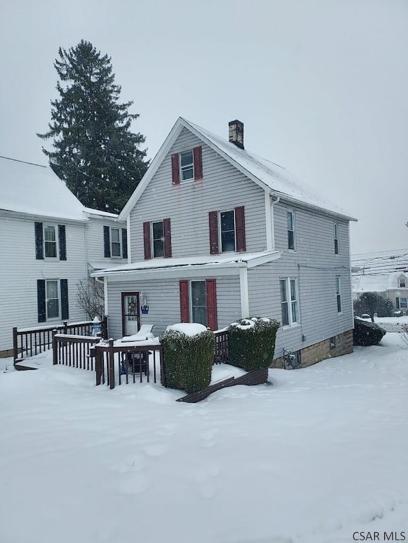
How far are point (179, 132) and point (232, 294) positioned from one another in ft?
24.6

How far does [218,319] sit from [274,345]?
244 cm

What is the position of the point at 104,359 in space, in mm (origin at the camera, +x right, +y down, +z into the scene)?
(-2664, 2364, 9805)

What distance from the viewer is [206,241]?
14289mm

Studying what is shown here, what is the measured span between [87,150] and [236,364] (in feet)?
99.8

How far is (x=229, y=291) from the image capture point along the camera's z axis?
1201 cm

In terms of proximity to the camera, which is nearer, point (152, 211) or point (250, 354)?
point (250, 354)

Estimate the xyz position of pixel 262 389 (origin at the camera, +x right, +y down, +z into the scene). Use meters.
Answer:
(1.45, 2.94, 9.05)

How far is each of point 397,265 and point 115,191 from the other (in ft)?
134

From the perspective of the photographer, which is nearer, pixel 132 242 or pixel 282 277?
pixel 282 277

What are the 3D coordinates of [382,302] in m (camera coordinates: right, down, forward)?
(23.04, 4.04, 47.19)

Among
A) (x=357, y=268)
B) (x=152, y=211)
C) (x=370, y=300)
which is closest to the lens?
(x=152, y=211)

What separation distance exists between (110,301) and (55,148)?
26690 millimetres

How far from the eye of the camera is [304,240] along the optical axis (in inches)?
595

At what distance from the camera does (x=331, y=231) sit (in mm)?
17828

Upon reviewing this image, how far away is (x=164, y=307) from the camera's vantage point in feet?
45.6

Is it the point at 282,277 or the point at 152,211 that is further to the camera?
the point at 152,211

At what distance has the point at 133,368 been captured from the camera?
7922 millimetres

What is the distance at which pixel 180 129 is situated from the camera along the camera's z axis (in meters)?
15.0

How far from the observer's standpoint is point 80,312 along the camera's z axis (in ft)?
59.6

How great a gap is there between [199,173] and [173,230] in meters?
2.53

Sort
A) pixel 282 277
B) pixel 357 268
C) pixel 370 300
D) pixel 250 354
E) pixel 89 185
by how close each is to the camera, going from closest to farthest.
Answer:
pixel 250 354
pixel 282 277
pixel 357 268
pixel 89 185
pixel 370 300

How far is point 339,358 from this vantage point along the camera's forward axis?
679 inches
